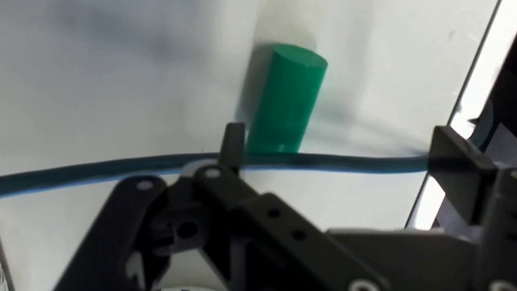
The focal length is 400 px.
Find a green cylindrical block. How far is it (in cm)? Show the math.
Location: (296, 66)
Edges: (261, 96), (312, 110)
Size in pixels = √((312 − 261)² + (110 − 96)²) = 53 px
Actual size ≈ 2.7 cm
Distance from the camera = focal length × actual size ÷ size in pixels = 400 × 2.7 ÷ 53 = 20.4 cm
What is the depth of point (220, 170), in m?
0.121
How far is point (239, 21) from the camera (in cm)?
21.1
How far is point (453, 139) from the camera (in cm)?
14.5
